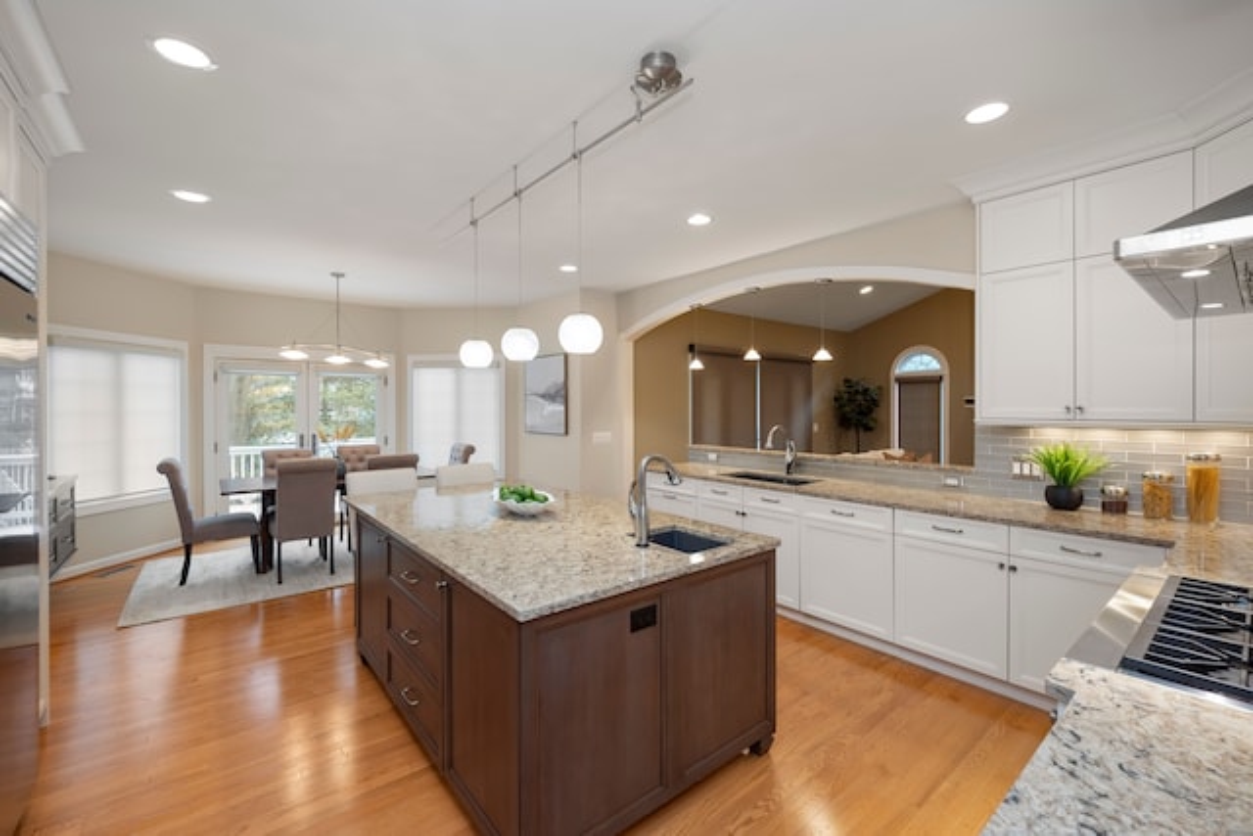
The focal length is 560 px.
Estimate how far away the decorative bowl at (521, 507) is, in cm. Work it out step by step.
Opposite edges: (494, 501), (556, 501)
True span: about 30.5 cm
Span in the image = 556 - 494 = 62 px
Distance from the camera = focal length * true span / span in the image = 560 * 30.5 / 62 = 275.5 cm
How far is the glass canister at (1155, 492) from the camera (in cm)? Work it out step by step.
Opposite edges: (1157, 472), (1157, 519)
True span: about 22.2 cm
Span in the image = 519 - 472 = 47 px
Distance from the camera = focal length * true span / span in the image = 560 * 22.2 / 47 = 264.5 cm
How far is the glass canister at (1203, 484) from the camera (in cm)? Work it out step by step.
Opposite edges: (1203, 453), (1203, 523)
True span: about 31.5 cm
Span in the image = 523 - 453 = 70 px
Distance from the camera = focal length * true span / span in the image = 560 * 31.5 / 70 = 252.0 cm
